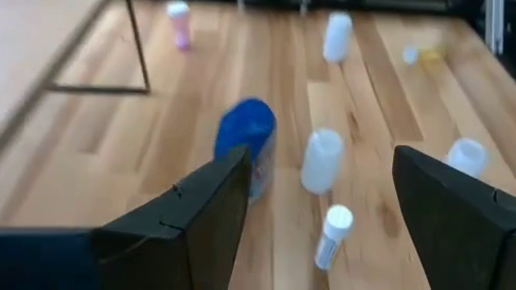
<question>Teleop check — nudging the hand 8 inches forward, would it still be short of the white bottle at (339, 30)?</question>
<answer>Yes.</answer>
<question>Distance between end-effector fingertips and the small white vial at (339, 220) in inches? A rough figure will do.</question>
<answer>6</answer>
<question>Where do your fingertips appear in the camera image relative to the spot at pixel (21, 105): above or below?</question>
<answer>Below.</answer>
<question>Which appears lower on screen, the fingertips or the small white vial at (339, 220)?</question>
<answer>The small white vial at (339, 220).</answer>
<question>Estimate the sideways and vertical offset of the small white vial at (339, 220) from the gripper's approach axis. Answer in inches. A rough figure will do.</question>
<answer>1 to the right / 4 down</answer>
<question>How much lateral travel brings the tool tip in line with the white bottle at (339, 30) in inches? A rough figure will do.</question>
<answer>2 to the right</answer>
